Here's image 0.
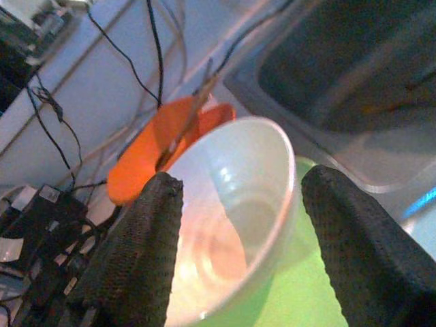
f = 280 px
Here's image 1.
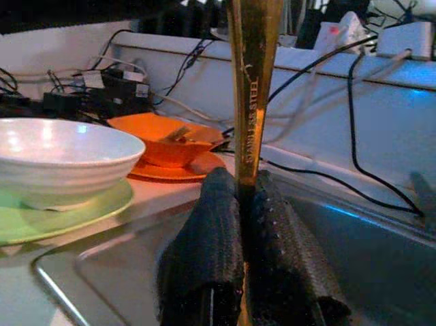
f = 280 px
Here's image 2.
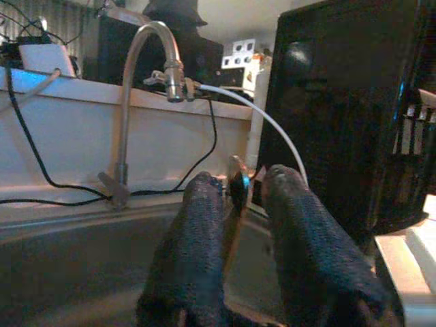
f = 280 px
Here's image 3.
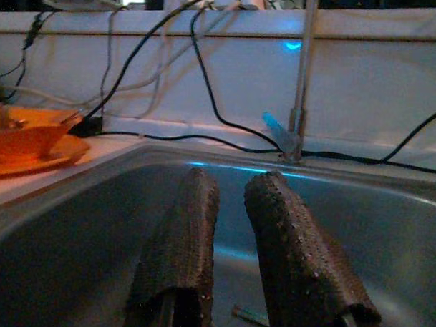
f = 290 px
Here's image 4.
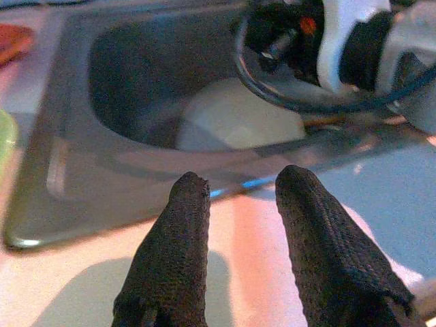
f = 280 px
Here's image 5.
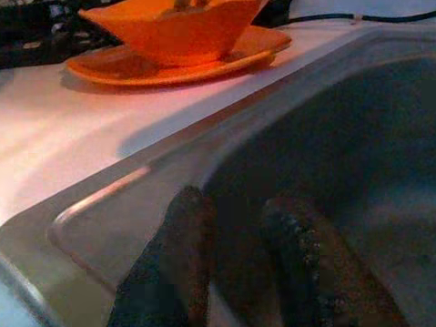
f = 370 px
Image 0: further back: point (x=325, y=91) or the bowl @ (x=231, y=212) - point (x=325, y=91)
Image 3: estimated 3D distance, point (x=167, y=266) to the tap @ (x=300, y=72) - 0.44 m
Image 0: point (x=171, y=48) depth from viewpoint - 0.53 m
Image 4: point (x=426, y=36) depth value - 0.14 m
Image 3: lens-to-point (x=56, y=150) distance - 0.45 m
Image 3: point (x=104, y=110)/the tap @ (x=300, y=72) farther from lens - point (x=104, y=110)
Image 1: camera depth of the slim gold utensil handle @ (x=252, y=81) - 0.07 m
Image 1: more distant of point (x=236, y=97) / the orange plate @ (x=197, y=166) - the orange plate @ (x=197, y=166)
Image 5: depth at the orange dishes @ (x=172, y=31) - 0.33 m
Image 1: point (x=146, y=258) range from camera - 0.24 m
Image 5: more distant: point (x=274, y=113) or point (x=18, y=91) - point (x=18, y=91)
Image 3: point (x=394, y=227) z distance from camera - 0.40 m
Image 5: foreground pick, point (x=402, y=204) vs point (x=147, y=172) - point (x=147, y=172)
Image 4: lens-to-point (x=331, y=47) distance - 0.16 m
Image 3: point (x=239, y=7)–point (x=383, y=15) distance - 0.21 m
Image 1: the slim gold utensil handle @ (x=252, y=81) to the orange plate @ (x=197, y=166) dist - 0.40 m
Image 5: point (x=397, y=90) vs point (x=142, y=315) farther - point (x=397, y=90)
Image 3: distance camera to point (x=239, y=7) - 0.46 m
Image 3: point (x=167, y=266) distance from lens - 0.06 m
